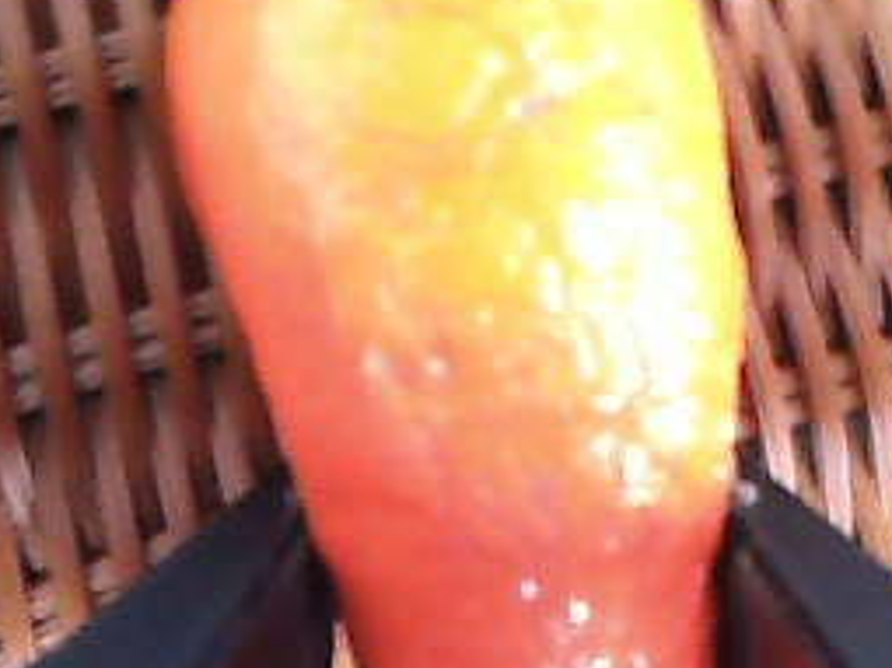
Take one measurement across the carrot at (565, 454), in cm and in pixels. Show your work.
True size ≈ 3.0 cm
Endpoints: (297, 492), (737, 431)
Size in the image = sqrt((737 - 297)^2 + (492 - 431)^2) = 444 px
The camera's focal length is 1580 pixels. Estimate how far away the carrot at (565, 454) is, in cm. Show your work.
Distance = focal length * true size / size in the image = 1580 * 3.0 / 444 = 10.7 cm
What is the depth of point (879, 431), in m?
0.150
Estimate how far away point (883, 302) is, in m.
0.150
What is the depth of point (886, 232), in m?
0.149
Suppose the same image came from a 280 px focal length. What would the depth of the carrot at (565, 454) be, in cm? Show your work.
Distance = focal length * true size / size in the image = 280 * 3.0 / 444 = 1.9 cm
